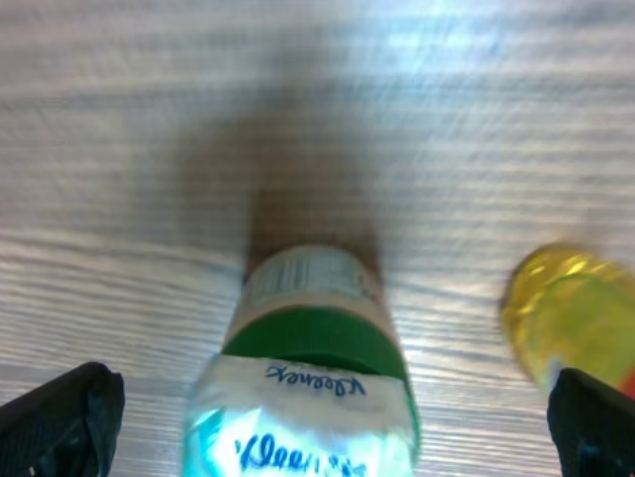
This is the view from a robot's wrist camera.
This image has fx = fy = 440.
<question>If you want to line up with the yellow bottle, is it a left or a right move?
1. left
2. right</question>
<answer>2.</answer>
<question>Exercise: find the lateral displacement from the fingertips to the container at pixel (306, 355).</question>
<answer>5 mm left</answer>
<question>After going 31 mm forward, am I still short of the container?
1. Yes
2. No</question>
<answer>2.</answer>
